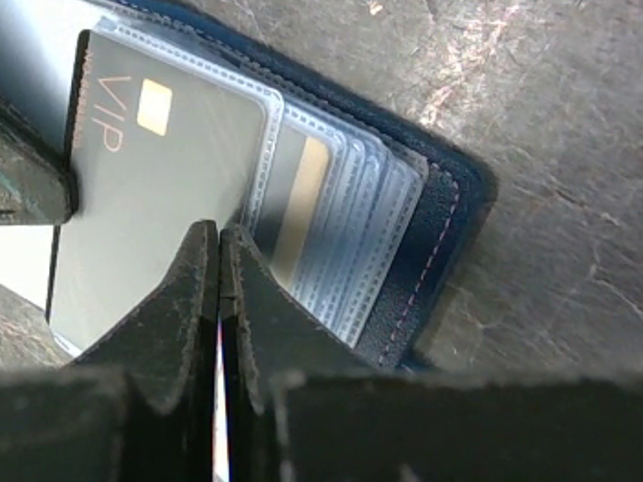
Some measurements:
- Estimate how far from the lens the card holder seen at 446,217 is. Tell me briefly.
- Approximately 12.9 cm.
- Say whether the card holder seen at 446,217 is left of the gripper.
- no
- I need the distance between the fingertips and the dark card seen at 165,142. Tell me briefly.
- 2.6 cm in a straight line.
